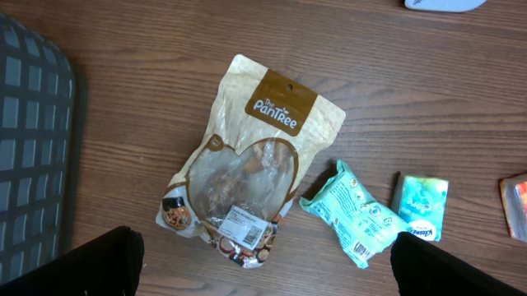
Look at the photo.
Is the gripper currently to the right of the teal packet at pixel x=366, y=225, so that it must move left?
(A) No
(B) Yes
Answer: (A) No
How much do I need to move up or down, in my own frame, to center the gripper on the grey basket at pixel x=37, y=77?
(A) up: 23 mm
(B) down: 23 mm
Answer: (A) up: 23 mm
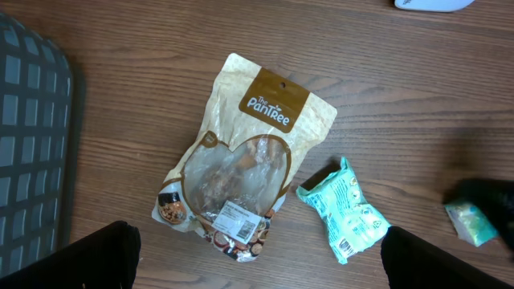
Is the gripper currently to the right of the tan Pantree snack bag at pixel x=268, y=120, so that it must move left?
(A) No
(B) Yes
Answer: (A) No
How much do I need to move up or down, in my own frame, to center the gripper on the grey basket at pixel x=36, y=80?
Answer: Up: 18 mm
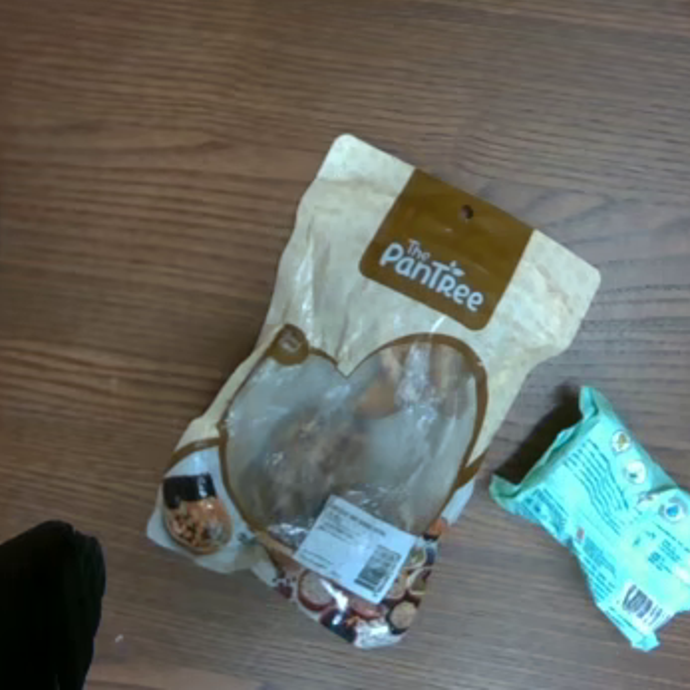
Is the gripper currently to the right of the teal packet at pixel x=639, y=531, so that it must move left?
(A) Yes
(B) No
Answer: (B) No
